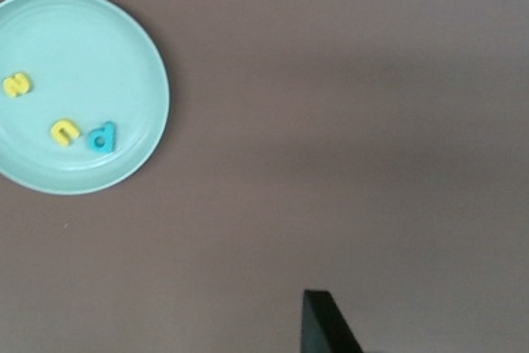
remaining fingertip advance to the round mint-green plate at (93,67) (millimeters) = 356
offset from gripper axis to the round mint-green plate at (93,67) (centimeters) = left 7.3, up 5.7
